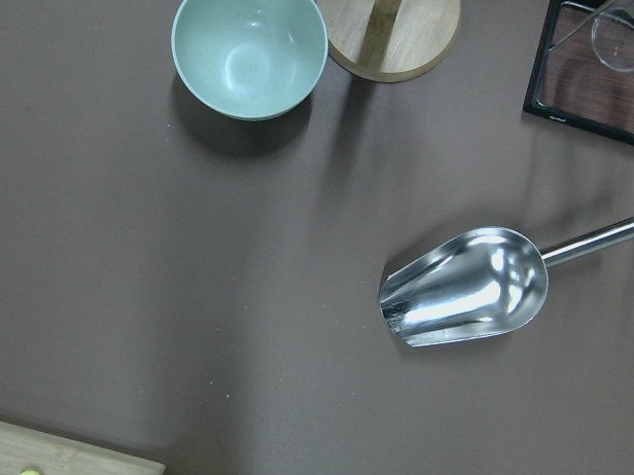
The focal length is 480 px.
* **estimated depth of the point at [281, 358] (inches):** 18
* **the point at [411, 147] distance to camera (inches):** 19
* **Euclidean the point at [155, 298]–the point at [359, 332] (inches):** 8
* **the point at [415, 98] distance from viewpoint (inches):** 19
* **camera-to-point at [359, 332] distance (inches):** 18
